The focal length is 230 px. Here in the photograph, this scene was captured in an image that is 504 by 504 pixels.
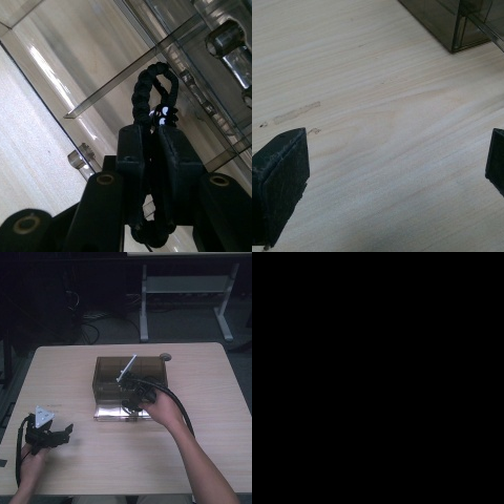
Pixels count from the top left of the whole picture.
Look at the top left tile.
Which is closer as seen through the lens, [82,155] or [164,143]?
[164,143]

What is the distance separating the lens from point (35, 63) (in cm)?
17.6

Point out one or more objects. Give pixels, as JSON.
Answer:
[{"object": "black braided cord", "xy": [155, 94]}]

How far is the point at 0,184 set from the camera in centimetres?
17.7

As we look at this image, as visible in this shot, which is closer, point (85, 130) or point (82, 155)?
point (82, 155)

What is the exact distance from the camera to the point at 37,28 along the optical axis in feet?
0.576

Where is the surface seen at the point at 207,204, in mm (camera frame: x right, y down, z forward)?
(22, 22, 62)

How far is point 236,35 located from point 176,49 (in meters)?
0.089

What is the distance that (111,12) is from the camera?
0.567 feet

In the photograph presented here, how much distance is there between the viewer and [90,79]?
17.4cm

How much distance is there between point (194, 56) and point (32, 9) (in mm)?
130

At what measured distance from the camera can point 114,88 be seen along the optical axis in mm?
173

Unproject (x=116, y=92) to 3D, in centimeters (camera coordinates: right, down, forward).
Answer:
(-0.8, -2.6, 17.3)

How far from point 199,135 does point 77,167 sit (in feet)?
0.306

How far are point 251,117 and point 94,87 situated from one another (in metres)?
0.119

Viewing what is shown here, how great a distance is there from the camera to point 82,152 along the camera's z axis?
12.8 cm

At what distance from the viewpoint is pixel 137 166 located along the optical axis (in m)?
0.075

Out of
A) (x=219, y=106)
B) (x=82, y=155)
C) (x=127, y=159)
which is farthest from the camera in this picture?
(x=219, y=106)
